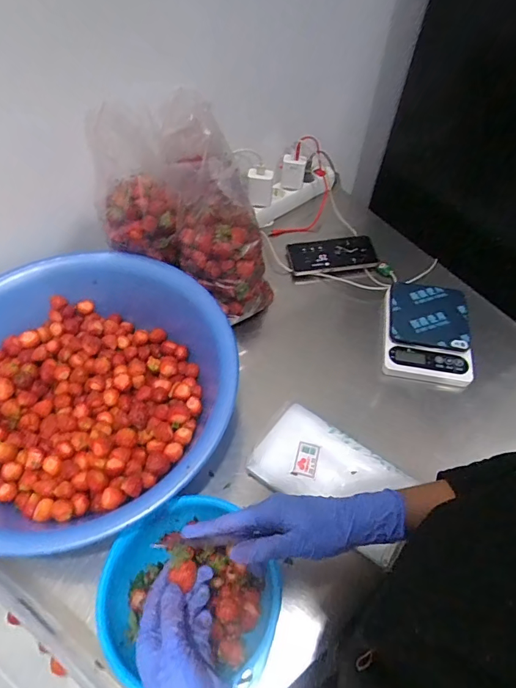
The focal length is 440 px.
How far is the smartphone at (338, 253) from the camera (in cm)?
83.9
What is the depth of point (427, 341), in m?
0.71
